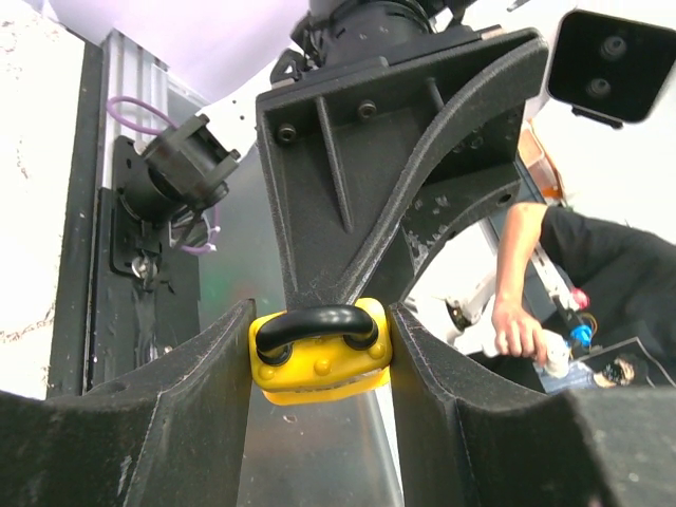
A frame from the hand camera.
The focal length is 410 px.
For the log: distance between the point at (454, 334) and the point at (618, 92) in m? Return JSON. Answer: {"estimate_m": 0.930}
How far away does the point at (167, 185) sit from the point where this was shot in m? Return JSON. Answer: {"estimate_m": 0.450}
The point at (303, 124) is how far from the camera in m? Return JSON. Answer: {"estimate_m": 0.148}
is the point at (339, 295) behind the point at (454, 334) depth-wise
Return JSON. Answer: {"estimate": false}
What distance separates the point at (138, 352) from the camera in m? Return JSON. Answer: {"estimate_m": 0.423}
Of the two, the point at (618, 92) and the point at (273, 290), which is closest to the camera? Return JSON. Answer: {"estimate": "point at (618, 92)"}
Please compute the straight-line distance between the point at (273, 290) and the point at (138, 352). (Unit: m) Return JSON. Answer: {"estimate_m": 0.250}
